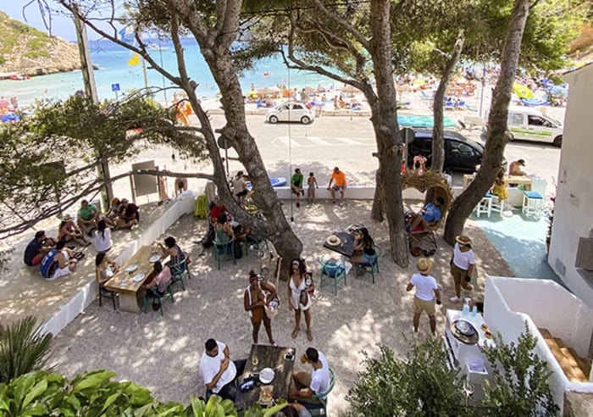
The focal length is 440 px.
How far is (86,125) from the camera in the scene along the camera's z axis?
684 cm

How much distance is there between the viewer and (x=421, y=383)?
11.8ft

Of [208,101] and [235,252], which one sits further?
[208,101]

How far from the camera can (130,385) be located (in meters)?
2.51

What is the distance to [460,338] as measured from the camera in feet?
17.6

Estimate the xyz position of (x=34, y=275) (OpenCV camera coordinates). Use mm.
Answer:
(-5067, 1285, 8492)

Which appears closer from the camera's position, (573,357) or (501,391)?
(501,391)

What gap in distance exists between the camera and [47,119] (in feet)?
21.5

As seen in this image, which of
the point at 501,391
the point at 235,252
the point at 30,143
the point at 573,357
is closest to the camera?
the point at 501,391

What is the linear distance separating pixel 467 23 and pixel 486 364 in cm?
768

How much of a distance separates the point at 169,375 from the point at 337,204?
7247 mm

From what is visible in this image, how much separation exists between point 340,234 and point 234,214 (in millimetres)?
2318

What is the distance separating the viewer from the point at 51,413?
2.22m

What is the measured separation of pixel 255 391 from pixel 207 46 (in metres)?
4.92

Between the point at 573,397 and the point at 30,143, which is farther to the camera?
the point at 30,143

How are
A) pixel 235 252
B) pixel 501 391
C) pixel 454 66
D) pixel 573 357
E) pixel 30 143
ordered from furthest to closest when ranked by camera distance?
pixel 454 66
pixel 235 252
pixel 30 143
pixel 573 357
pixel 501 391

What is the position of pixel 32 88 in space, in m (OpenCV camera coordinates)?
(-34.06, -15.47, 56.72)

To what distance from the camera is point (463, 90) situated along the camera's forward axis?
116 ft

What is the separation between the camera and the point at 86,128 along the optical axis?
681 cm

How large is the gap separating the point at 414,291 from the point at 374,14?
506 centimetres

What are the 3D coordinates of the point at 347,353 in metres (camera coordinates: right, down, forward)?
(0.75, 2.13, 6.43)

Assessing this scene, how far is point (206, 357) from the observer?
5180 mm

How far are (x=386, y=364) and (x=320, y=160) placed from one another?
1398 centimetres
